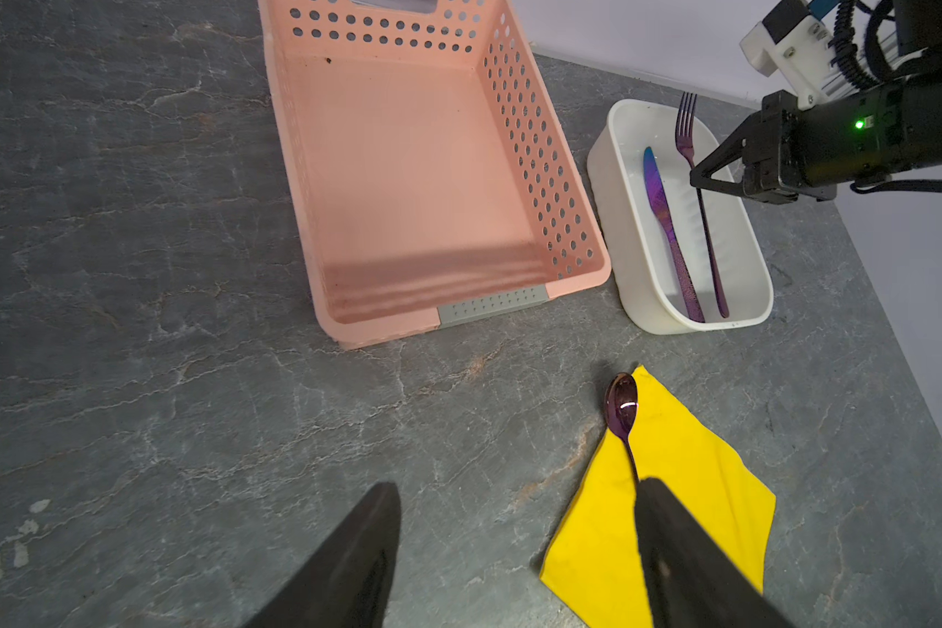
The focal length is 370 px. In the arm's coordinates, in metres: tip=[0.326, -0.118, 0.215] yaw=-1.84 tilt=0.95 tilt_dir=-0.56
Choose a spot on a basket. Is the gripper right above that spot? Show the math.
Basket: pixel (404, 167)
Spot straight below the gripper: (403, 486)
Error right in the picture ≈ -0.029 m
Error up in the picture ≈ 0.250 m
Picture right, in the arm's axes = (cos(yaw), sin(yaw)) = (cos(-1.84), sin(-1.84)) = (-0.266, -0.964)
Picture up, in the arm's axes = (-sin(yaw), cos(yaw)) = (0.964, -0.266)
Move = error right × picture right + error up × picture up = -0.029 × (-0.266, -0.964) + 0.250 × (0.964, -0.266) = (0.249, -0.039) m
Target = tip + move = (0.326, -0.118) + (0.249, -0.039) = (0.575, -0.157) m
Length of the move = √(0.249² + (-0.039)²) = 0.252 m
Lined up (within 0.02 m)? 0.252 ≥ 0.02, so no
